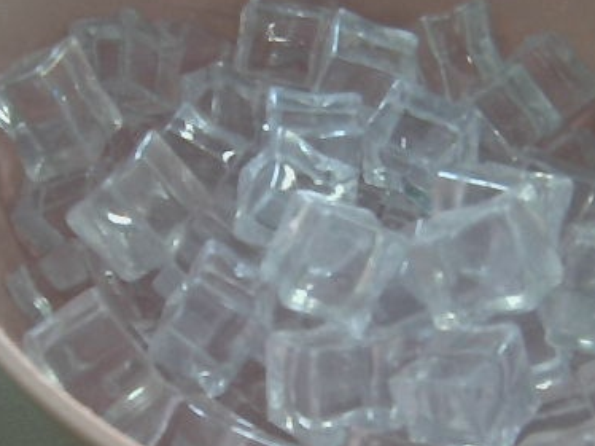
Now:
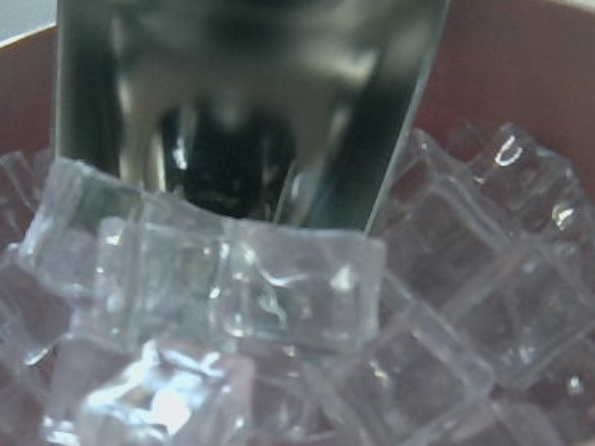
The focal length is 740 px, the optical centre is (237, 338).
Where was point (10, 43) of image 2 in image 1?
out of view
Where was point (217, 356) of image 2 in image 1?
moved
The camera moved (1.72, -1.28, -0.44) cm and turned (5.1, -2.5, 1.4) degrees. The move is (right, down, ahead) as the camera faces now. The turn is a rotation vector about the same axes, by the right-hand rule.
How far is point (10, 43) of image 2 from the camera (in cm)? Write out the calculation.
Same point in image 1: out of view, so can't triangulate
Estimated depth ≈ 19.9 cm
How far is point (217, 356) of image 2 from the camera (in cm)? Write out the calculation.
Same point in image 1: it moved, so can't triangulate
Estimated depth ≈ 16.9 cm
